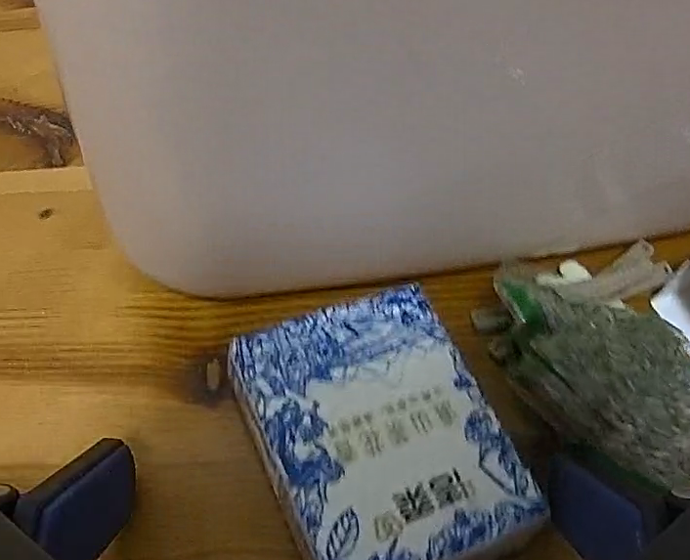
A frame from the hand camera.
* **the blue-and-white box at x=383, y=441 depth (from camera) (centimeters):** 14.6
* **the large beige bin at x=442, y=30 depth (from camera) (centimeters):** 11.8
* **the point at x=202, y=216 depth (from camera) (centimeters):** 15.3
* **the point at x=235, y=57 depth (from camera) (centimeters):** 11.6
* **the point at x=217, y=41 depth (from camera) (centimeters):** 11.2
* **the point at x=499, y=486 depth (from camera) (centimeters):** 14.1
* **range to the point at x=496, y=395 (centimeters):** 17.9
